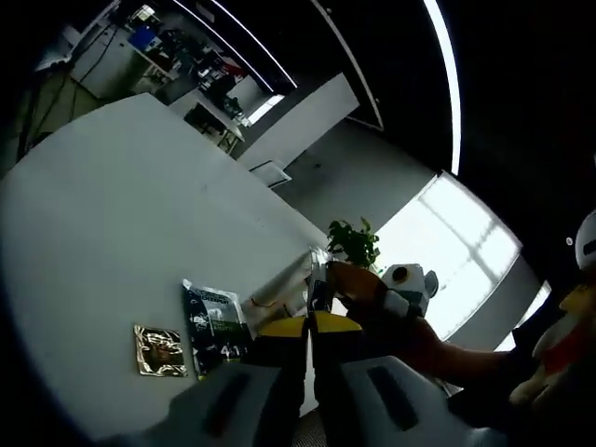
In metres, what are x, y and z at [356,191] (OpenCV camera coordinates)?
(0.852, -0.498, 3.002)

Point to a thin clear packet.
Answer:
(318, 279)

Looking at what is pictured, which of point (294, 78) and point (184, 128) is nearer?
point (184, 128)

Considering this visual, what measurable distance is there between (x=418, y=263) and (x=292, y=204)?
2.28m

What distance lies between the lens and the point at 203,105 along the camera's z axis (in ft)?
5.77

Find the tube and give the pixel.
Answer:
(279, 289)

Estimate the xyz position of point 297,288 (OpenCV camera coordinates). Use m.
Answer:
(-0.008, 0.116, 0.337)

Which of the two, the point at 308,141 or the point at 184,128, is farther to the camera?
the point at 308,141

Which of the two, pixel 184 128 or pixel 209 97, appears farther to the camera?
pixel 209 97

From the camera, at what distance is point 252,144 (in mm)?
2656

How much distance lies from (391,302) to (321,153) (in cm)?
377.0

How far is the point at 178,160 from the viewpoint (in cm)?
50.1

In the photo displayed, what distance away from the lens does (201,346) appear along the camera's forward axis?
0.20 metres

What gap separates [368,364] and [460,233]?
2.83 m

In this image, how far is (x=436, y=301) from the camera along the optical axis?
6.092 ft

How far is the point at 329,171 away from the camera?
3379mm

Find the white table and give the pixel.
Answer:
(112,233)

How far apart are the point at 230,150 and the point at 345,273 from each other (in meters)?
2.96

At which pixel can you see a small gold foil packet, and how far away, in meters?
(160, 350), 0.146 meters

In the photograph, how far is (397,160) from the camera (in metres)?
2.86

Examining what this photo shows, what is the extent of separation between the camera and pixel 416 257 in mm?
2227
